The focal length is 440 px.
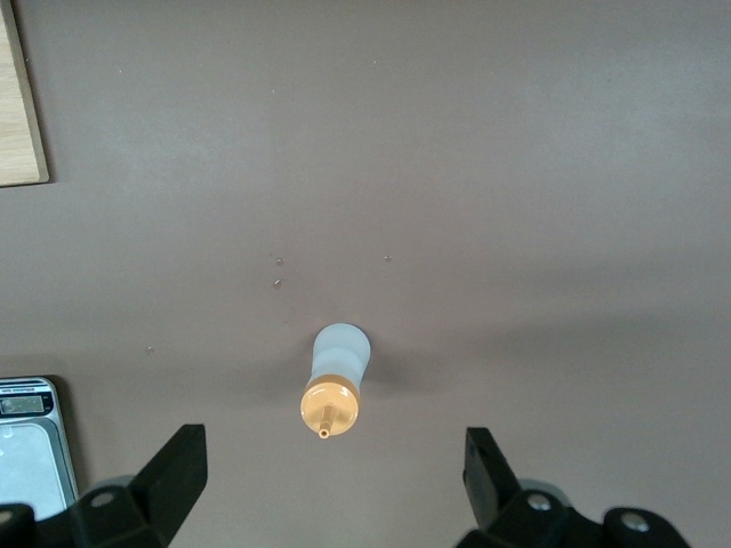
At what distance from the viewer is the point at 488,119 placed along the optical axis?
1.650ft

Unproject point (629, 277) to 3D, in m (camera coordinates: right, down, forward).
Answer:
(0.319, 0.003, 0.535)

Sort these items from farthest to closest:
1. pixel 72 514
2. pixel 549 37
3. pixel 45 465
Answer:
1. pixel 45 465
2. pixel 549 37
3. pixel 72 514

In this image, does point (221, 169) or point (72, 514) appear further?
point (221, 169)

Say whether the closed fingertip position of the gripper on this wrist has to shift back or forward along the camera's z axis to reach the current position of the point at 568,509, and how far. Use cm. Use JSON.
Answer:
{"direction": "back", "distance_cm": 6.2}

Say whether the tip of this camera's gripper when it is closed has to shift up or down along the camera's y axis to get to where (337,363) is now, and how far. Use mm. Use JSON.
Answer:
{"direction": "down", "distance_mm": 29}

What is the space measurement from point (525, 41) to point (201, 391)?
574 millimetres

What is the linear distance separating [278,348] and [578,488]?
443mm

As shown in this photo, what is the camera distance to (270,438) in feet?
1.920

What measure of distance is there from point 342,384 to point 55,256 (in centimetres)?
41.0

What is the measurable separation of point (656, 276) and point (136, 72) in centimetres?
65.9

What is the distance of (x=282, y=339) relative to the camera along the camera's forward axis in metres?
0.558

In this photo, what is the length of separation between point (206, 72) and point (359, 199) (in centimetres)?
22.5

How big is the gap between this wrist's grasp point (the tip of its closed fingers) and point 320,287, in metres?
0.386

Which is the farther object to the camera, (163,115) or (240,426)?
(240,426)

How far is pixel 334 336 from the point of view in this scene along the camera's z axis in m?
0.522

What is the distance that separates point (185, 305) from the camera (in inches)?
21.74

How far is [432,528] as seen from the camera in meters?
0.607

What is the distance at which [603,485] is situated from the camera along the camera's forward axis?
58.9cm

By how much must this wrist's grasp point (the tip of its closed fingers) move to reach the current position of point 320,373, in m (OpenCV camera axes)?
(-0.036, 0.036, 0.268)

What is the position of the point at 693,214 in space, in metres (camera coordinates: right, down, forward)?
(0.386, -0.073, 0.518)

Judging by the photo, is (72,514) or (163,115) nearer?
(72,514)

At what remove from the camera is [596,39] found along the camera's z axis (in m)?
0.485

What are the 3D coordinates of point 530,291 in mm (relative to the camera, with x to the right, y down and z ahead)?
(199, 19, 540)

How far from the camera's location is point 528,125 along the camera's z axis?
0.503 m

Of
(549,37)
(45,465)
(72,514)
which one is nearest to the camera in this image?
(72,514)

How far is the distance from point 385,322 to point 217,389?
0.236 metres
